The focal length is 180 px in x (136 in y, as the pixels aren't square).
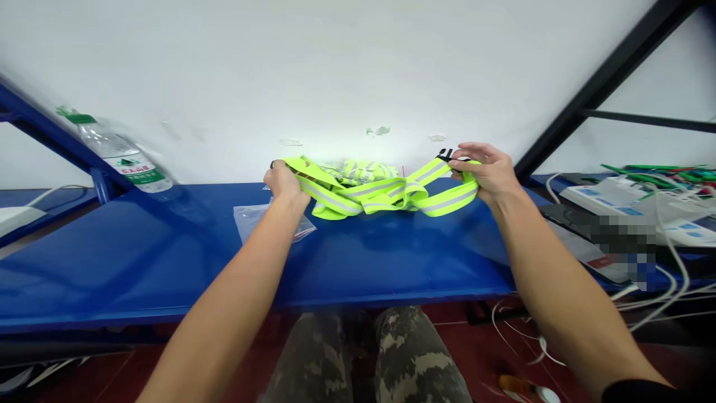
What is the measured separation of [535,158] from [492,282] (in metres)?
0.468

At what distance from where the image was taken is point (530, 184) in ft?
1.842

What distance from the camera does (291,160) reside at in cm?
33.7

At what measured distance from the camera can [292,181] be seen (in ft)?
0.911

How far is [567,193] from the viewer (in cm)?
46.3

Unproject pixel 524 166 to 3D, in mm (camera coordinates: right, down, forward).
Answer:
(502, -144, 528)

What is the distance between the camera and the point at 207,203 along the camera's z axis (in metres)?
0.594

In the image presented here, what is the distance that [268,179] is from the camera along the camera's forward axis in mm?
297

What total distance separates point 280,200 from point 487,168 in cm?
31.2

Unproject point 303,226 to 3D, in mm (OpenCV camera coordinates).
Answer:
(-109, 65, 357)

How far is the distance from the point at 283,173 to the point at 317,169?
0.084m

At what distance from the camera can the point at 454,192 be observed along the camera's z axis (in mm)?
281

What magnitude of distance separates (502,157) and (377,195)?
20.9cm

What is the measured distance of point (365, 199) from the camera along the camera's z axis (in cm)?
31.8

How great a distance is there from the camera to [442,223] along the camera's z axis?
15.59 inches

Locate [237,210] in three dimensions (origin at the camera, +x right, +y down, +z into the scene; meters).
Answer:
(-0.265, 0.025, 0.387)
